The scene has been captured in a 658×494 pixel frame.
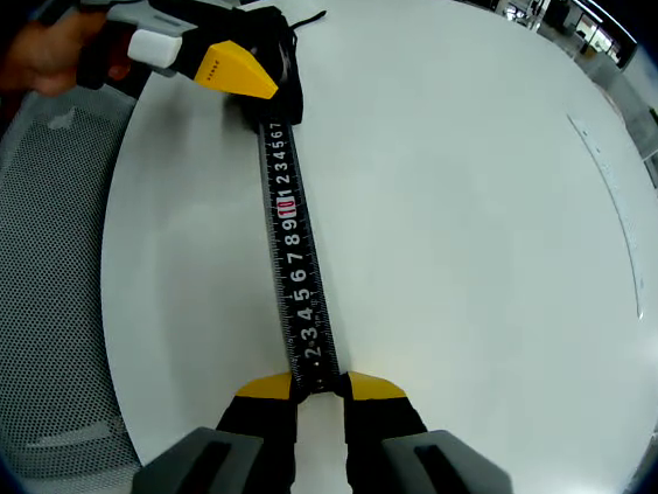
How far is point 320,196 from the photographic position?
0.15m

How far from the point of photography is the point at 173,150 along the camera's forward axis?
172mm

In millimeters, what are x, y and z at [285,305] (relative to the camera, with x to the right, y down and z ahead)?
(-22, 29, 118)

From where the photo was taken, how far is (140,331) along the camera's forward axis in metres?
0.13

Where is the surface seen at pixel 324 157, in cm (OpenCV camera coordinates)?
(-0.3, -6.1, 16.0)

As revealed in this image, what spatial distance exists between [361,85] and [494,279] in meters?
0.19

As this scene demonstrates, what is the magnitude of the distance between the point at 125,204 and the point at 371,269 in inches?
8.27

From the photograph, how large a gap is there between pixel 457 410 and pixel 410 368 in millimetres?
47

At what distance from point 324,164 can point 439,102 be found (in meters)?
0.13

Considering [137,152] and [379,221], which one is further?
[137,152]

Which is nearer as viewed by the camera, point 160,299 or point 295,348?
point 295,348

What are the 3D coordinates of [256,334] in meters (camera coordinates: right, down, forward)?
(-0.041, 0.050, 0.130)

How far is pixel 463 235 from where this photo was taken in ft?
0.47

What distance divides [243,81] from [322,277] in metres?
0.12

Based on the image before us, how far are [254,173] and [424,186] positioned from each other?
11.4 centimetres

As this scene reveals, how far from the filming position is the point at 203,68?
0.318 feet

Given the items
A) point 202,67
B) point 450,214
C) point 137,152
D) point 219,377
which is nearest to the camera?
point 202,67

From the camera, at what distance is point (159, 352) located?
0.415 ft

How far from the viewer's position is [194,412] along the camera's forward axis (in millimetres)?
115

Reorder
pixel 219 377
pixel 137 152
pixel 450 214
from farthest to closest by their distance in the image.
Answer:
pixel 137 152 → pixel 450 214 → pixel 219 377

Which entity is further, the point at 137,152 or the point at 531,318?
the point at 137,152

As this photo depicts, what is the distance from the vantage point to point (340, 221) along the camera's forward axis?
0.15 metres

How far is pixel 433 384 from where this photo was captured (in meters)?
0.12
